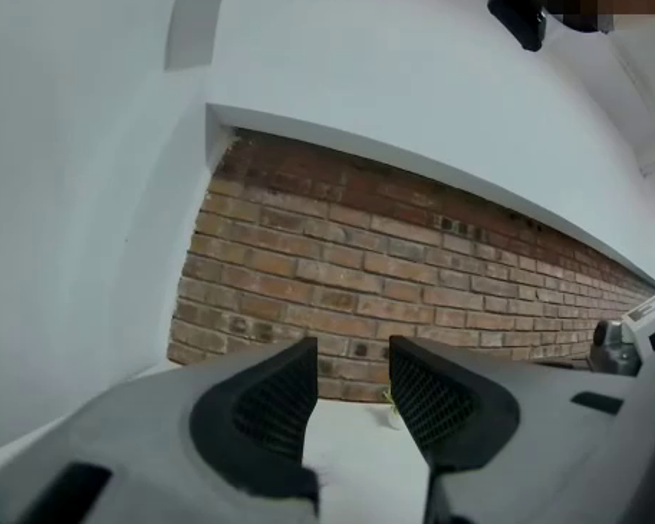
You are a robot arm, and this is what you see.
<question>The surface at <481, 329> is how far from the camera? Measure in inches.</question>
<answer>23.5in.</answer>
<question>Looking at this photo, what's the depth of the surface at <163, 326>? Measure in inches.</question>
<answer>19.5in.</answer>
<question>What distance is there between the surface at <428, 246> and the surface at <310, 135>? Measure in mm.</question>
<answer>466mm.</answer>
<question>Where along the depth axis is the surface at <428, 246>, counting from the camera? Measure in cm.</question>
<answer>60.9cm.</answer>
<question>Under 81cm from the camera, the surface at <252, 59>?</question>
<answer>Yes.</answer>
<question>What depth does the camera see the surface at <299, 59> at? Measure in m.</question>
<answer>0.451m.</answer>
